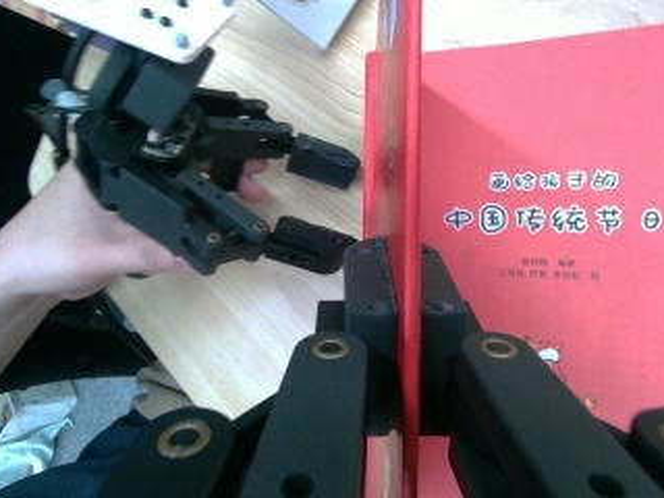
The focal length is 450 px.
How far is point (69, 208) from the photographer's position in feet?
0.738

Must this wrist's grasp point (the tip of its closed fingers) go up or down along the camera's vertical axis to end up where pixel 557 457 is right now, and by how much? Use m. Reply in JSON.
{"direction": "down", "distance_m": 0.017}

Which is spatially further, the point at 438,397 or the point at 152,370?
the point at 152,370

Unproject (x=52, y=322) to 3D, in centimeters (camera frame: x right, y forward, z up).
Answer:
(-28.1, 46.3, -7.4)

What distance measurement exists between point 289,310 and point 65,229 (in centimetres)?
13.9

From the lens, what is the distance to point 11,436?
1.432 meters

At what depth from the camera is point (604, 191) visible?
188 millimetres

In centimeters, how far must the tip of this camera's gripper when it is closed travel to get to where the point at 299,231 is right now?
9.9

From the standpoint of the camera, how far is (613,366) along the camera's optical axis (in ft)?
0.609

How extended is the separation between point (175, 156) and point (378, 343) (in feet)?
0.525

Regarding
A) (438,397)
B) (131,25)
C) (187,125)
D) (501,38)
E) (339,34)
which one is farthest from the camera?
(339,34)

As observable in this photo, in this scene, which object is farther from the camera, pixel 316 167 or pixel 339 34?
pixel 339 34

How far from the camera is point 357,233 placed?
0.280 metres

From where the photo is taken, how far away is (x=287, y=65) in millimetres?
311

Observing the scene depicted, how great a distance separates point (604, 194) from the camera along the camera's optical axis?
0.188 metres

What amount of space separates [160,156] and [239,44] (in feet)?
0.561

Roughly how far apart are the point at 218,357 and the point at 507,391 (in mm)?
301

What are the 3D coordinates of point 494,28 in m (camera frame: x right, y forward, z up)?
(0.089, 0.240, 0.120)

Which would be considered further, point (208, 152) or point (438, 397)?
point (208, 152)

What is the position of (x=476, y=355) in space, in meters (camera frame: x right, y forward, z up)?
(0.022, 0.069, -0.017)

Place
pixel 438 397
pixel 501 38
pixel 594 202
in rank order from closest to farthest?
pixel 438 397 → pixel 594 202 → pixel 501 38

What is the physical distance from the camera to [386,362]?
0.080m

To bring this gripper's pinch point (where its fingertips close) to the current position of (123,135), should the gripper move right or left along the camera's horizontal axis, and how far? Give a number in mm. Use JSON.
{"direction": "left", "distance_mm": 101}

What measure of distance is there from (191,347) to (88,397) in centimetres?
139.9

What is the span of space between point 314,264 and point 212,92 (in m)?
0.111

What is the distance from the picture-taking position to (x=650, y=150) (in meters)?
0.182

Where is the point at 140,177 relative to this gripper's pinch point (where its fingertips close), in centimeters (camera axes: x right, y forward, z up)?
(-9.3, 7.9, 3.6)
